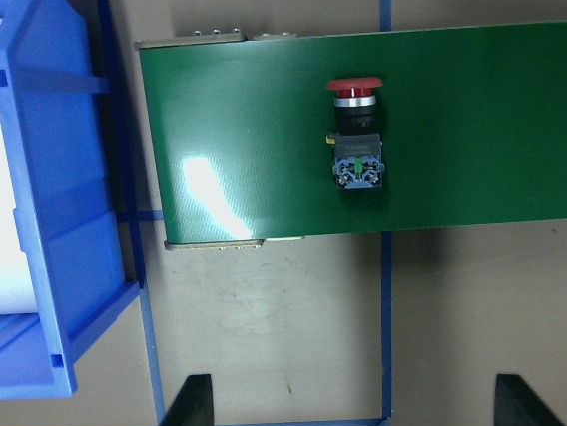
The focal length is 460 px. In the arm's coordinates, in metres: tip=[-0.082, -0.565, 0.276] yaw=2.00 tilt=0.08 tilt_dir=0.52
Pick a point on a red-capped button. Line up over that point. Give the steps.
Red-capped button: at (349, 87)
Spot straight below the gripper: (337, 236)
Error right in the image ~ 0.011 m
Error up in the image ~ 0.115 m
Image right, in the arm's axes = (cos(yaw), sin(yaw)) = (cos(2.00), sin(2.00)) = (-0.416, 0.909)
Image up, in the arm's axes = (-sin(yaw), cos(yaw)) = (-0.909, -0.416)
Move = error right * image right + error up * image up = 0.011 * (-0.416, 0.909) + 0.115 * (-0.909, -0.416) = (-0.109, -0.038) m
New position = tip + move = (-0.082, -0.565) + (-0.109, -0.038) = (-0.191, -0.603) m
Length of the move = sqrt((-0.109)**2 + (-0.038)**2) = 0.115 m
Lined up to begin with (within 0.02 m)? 0.115 >= 0.02, so no
